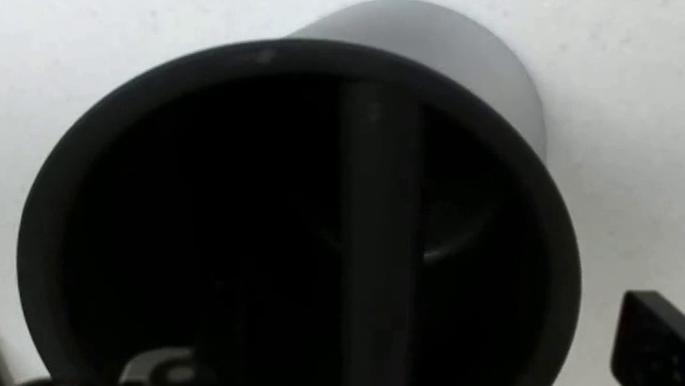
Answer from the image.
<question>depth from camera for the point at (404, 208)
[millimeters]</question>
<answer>207 mm.</answer>
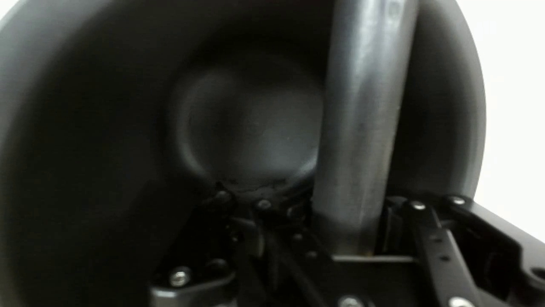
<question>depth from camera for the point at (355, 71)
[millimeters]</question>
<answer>103 mm.</answer>
